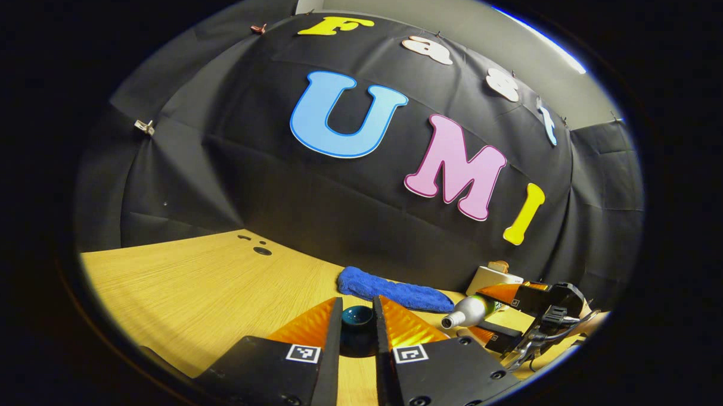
What's the difference between how far the point at (289, 240) is and how far the point at (443, 300) is from the camera, in mm?
Answer: 141 mm
What's the depth of the point at (290, 250) in this frame, in mm?
Answer: 580 mm
Give me the direct distance from the point at (453, 84) to the point at (279, 253). [mm]
Answer: 973 mm
How far into the scene is the point at (445, 343), counting from the camera, in mm?
Answer: 57 mm
How far back from the lens is the point at (384, 316), in mm?
Answer: 99 mm
How far does the camera sit from the point at (279, 253), in mm?
Answer: 510 mm
